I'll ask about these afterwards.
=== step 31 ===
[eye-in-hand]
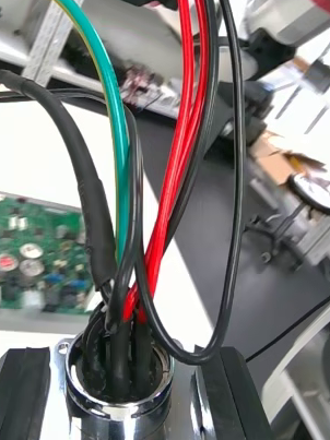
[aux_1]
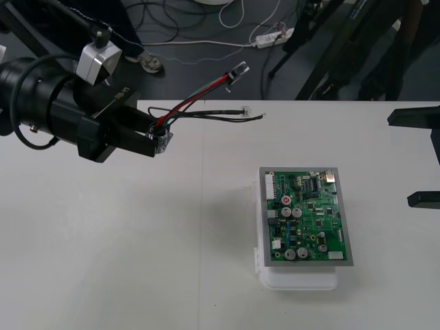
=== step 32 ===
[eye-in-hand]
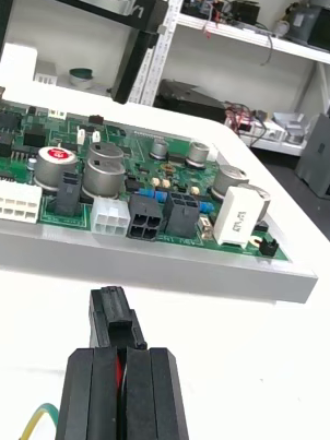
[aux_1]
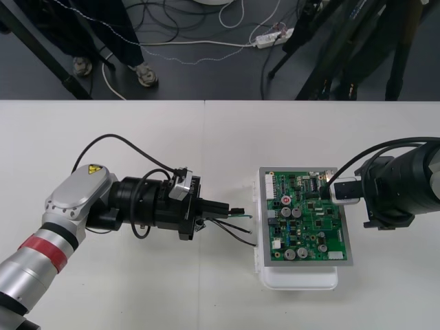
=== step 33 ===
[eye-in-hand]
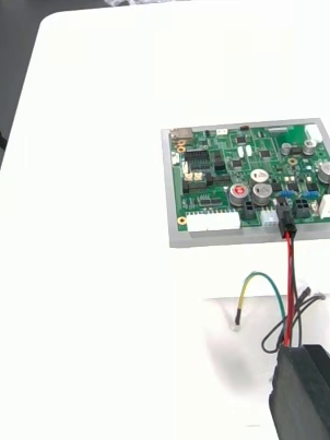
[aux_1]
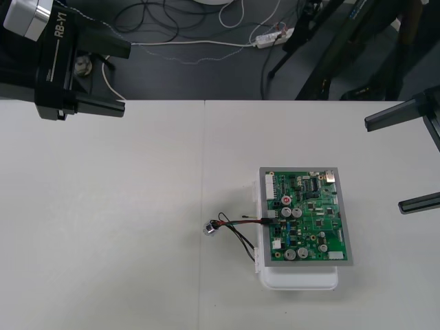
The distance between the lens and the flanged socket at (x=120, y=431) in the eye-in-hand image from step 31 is 3.8 in.
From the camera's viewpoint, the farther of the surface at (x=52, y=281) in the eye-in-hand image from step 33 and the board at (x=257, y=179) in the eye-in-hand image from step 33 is the surface at (x=52, y=281) in the eye-in-hand image from step 33.
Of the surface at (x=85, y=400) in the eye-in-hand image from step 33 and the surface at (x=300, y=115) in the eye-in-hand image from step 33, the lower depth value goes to the surface at (x=85, y=400) in the eye-in-hand image from step 33.
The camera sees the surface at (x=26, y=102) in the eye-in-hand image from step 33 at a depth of 31.7 in.
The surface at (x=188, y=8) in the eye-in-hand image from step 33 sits 39.2 in from the camera.
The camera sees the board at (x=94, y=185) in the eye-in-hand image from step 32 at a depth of 8.1 in.
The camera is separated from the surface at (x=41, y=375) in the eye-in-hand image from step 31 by 4.1 in.
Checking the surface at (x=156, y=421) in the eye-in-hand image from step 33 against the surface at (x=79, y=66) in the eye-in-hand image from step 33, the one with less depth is the surface at (x=156, y=421) in the eye-in-hand image from step 33.
